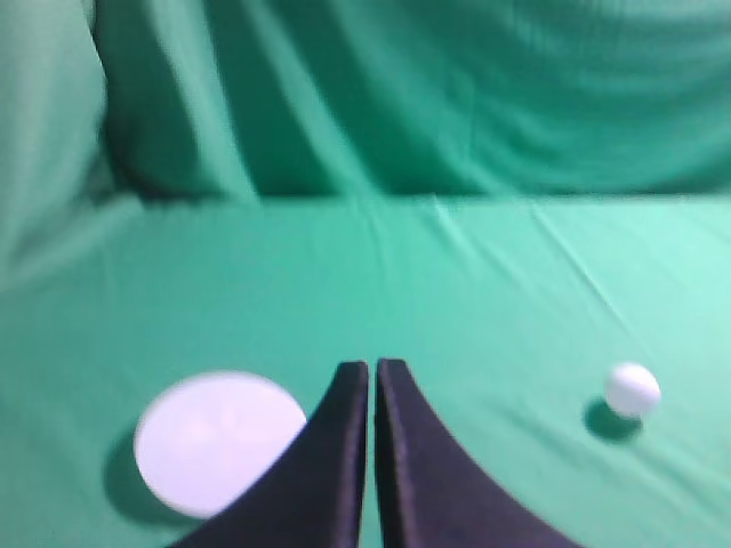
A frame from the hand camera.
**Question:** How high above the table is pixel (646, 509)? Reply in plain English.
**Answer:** Measured up from the table, pixel (646, 509) is at 0.0 centimeters.

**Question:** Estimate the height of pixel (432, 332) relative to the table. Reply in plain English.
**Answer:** Pixel (432, 332) is 0.0 centimeters above the table.

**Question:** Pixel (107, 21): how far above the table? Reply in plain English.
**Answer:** Relative to the table, the height of pixel (107, 21) is 21.8 centimeters.

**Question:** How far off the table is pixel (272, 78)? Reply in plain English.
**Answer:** Measured up from the table, pixel (272, 78) is at 15.8 centimeters.

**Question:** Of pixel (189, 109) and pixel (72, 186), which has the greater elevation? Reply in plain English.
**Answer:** The one that's higher is pixel (189, 109).

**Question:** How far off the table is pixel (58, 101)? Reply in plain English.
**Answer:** Relative to the table, the height of pixel (58, 101) is 15.3 centimeters.

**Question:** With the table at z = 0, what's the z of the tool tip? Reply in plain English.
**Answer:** To bring its tips level with the table, the hand must descend 24.0 centimeters.

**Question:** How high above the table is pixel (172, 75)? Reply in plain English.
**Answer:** Measured up from the table, pixel (172, 75) is at 16.6 centimeters.

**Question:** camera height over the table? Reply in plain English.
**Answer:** The lens's height over the table is 32.9 centimeters.

